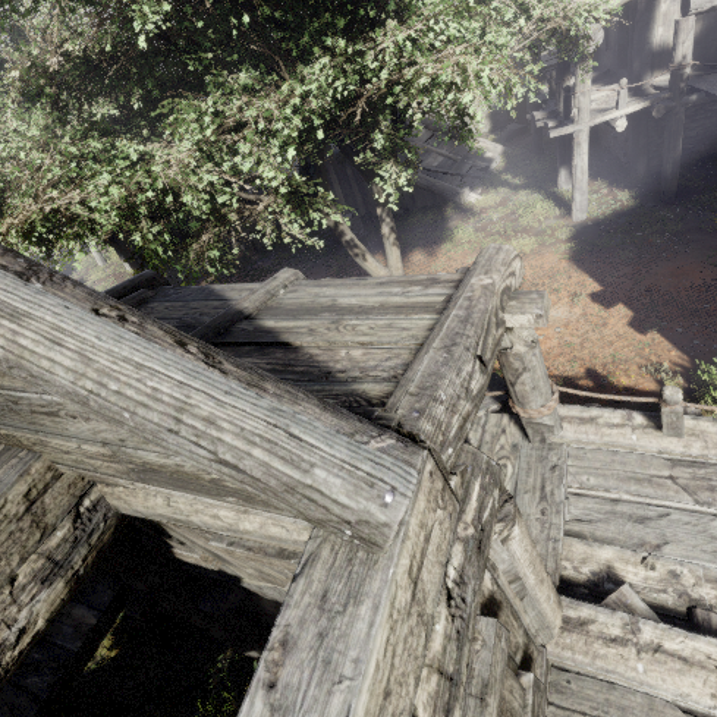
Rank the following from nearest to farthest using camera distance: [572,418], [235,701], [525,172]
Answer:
1. [572,418]
2. [235,701]
3. [525,172]

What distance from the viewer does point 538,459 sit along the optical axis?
17.4ft

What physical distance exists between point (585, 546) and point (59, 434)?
14.8ft

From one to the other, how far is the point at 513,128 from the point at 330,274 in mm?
12405

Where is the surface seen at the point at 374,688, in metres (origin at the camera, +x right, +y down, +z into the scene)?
(0.06, 1.04, 1.60)

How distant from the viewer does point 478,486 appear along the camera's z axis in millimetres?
2317

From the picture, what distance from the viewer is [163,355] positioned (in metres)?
1.82

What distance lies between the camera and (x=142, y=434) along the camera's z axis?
1.85 m

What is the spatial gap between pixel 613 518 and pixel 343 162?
58.3 feet

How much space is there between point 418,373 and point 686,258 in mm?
11241

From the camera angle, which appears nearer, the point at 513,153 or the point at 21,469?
the point at 21,469

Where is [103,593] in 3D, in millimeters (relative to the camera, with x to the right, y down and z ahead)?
(-2974, 2719, 6054)

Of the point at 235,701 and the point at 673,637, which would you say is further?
the point at 235,701

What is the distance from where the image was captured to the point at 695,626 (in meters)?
3.85

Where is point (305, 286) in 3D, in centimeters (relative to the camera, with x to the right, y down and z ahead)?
(-51, -73, 465)

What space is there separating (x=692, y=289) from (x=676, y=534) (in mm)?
7452

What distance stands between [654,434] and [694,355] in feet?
15.3

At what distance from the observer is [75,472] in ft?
10.2

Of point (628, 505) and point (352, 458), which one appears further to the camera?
point (628, 505)

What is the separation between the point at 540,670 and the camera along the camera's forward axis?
12.4ft

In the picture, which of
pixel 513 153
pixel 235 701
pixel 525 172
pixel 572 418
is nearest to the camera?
pixel 572 418

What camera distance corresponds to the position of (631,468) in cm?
492

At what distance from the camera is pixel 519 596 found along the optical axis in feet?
10.3
